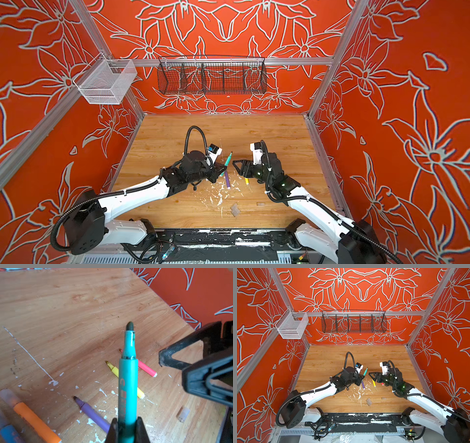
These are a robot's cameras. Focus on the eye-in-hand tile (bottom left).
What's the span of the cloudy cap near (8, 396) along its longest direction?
Somewhere around 3.5 cm.
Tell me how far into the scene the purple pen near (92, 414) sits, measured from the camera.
I'd estimate 21.8 cm.
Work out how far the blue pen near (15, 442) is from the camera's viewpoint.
About 17.2 cm from the camera.
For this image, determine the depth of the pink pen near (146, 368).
Roughly 30.8 cm.
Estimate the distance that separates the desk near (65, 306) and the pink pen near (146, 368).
They're about 29.4 cm apart.
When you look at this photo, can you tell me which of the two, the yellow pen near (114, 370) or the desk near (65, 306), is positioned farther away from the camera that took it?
The desk is the farther one.
